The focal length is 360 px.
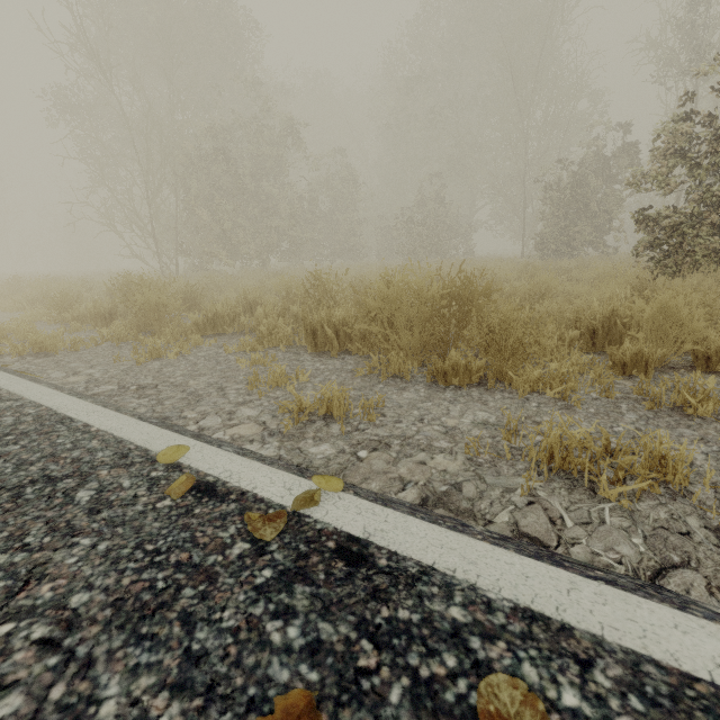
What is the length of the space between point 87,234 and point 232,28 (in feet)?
90.4

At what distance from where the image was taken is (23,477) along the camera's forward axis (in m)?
1.31

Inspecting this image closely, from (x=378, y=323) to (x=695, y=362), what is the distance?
2.37 meters

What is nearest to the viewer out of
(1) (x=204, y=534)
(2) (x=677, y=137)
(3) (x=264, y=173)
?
(1) (x=204, y=534)

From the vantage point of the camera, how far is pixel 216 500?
3.86ft

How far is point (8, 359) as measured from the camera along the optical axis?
12.0 feet

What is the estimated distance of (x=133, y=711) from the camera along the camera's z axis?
605 mm

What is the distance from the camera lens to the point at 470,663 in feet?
2.22

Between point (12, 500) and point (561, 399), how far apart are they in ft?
8.63

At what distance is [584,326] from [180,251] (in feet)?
48.9

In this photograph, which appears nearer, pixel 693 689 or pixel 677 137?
pixel 693 689

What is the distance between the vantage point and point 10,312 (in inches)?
304

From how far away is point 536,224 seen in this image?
1702 cm

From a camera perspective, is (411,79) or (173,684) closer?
(173,684)

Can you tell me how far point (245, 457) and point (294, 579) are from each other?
70 centimetres

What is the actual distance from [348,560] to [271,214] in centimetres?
1656

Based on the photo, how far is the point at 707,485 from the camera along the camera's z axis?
4.33 ft

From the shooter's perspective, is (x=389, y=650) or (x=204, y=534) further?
(x=204, y=534)

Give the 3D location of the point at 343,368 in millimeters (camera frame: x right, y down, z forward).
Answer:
(-138, 71, 3037)

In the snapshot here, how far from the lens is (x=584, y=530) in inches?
46.4

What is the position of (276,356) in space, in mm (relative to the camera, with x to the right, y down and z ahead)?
(-816, -38, 3506)

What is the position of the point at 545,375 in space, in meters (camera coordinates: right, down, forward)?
(1.28, 0.11, 2.49)

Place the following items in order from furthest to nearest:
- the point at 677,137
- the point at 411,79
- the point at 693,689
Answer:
the point at 411,79
the point at 677,137
the point at 693,689
